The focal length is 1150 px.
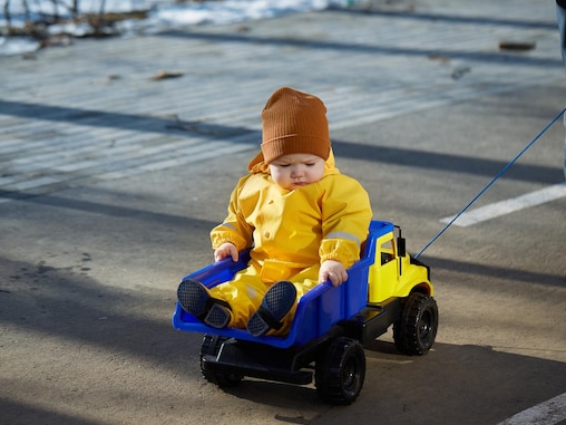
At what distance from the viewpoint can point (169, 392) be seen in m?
4.37

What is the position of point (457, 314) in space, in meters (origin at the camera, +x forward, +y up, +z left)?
(5.28, -0.47, -0.80)

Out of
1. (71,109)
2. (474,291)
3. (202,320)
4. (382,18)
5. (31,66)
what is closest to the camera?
(202,320)

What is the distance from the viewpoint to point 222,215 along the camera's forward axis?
675 centimetres

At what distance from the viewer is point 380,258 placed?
4.58 m

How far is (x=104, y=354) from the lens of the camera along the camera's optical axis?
187 inches

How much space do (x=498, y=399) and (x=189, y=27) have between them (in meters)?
9.29

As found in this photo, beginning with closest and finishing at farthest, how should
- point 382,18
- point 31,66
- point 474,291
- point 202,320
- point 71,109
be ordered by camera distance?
point 202,320, point 474,291, point 71,109, point 31,66, point 382,18

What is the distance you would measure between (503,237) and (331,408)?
2504mm

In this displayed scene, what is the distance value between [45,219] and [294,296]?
9.62ft

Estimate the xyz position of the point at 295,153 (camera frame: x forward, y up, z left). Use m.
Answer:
(4.38, 0.22, -0.05)

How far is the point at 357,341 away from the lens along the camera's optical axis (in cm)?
425

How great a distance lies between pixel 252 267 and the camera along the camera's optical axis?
4498 mm

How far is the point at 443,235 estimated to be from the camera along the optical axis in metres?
6.47

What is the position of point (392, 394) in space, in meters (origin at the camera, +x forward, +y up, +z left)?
(4.38, -0.69, -0.42)

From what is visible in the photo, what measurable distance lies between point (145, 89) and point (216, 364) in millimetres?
6022

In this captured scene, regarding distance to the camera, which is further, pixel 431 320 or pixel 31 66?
pixel 31 66

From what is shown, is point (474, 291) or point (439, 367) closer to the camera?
point (439, 367)

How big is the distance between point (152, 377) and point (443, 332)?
52.7 inches

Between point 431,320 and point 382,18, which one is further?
point 382,18

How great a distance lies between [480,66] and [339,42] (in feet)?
5.52

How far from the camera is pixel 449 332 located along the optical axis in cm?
504

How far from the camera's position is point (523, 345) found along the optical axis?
4.90 meters
